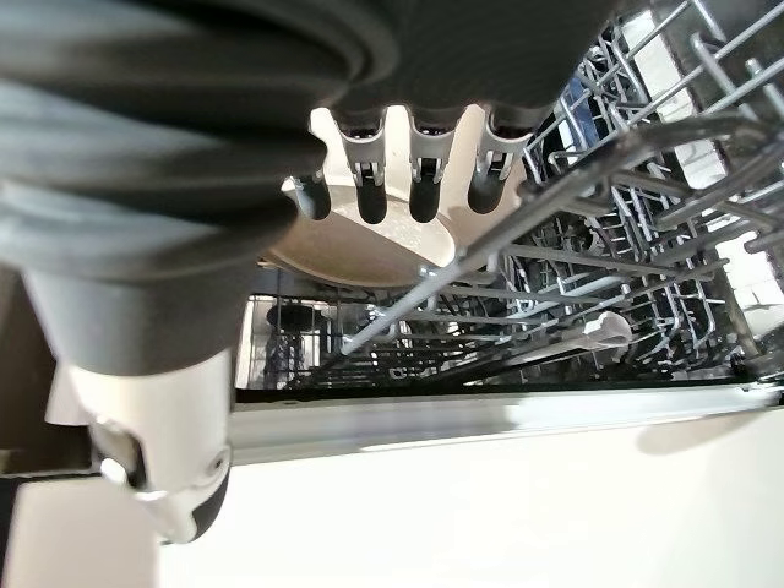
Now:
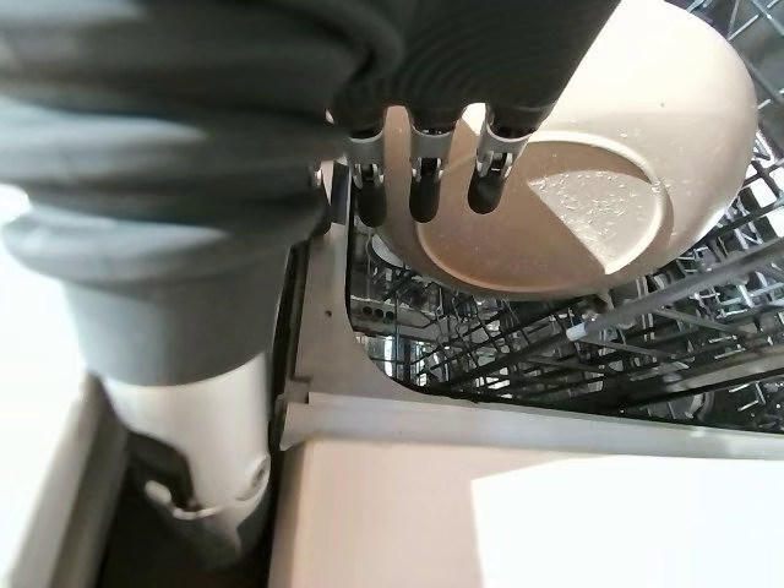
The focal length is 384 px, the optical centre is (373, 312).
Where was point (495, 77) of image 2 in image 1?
on the gripper
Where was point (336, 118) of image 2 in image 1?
on the gripper
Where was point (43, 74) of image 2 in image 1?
on the gripper
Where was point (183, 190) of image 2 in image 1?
on the gripper
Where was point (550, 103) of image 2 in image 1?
on the gripper
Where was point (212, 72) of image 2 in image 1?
on the gripper
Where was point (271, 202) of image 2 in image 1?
on the gripper
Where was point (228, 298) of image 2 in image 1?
on the gripper
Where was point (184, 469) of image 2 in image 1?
on the gripper
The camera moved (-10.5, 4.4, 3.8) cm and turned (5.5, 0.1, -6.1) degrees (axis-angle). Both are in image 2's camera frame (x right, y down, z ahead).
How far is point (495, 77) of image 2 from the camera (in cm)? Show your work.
In image 1: it moves with the camera, so can't triangulate
Depth by eye ≈ 7.1 cm
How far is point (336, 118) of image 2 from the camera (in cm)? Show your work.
In image 1: it moves with the camera, so can't triangulate
Depth by eye ≈ 10.1 cm
